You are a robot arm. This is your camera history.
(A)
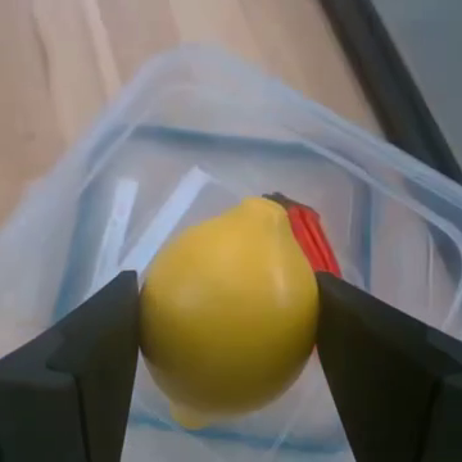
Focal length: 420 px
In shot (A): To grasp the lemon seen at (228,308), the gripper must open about 4.1 cm.
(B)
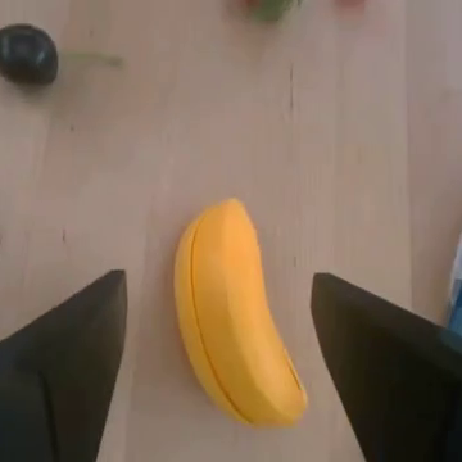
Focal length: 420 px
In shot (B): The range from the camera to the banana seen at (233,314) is 15.3 cm.
